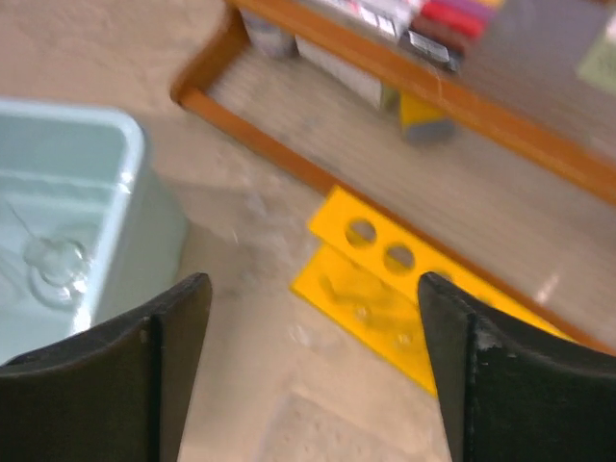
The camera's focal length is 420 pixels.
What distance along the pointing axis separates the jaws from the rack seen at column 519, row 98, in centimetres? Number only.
13.3

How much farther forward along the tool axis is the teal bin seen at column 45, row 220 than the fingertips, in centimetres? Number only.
19.1

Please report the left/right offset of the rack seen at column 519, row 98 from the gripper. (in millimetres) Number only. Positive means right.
+119

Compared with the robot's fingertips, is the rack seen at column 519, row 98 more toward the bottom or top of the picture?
top

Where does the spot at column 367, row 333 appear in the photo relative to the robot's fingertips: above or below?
below

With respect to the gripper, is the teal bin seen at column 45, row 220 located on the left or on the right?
left

